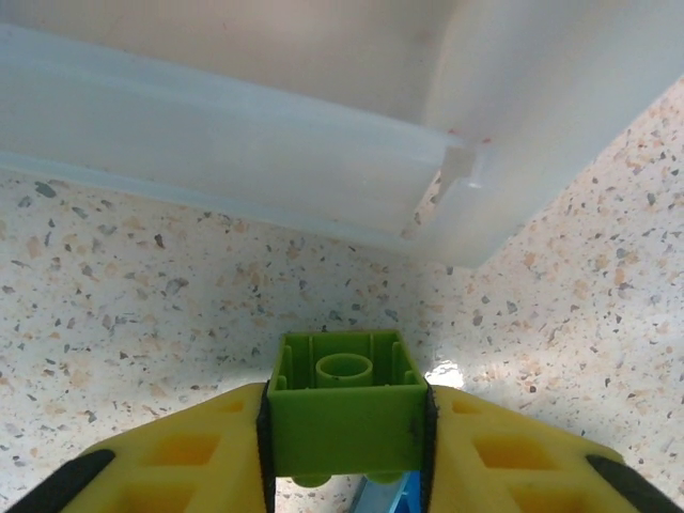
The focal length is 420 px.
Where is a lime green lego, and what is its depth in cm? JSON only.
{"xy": [347, 392], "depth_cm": 8.4}
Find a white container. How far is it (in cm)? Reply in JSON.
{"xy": [532, 80], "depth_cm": 4.8}
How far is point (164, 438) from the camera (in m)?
0.067
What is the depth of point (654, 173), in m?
0.108
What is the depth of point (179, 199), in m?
0.073
